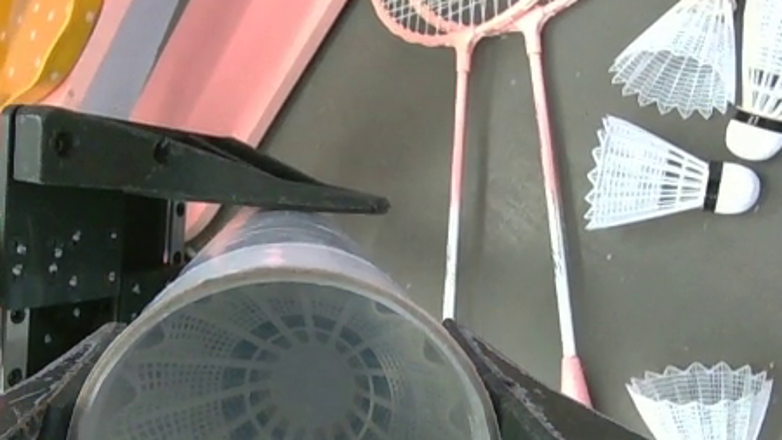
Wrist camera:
**How far should I advance the hand so its fingertips are level with the shuttlecock at (643, 178)?**
17.1 centimetres

**Quick one: lateral offset from the jaws to the shuttlecock at (643, 178)?**
right by 17.8 centimetres

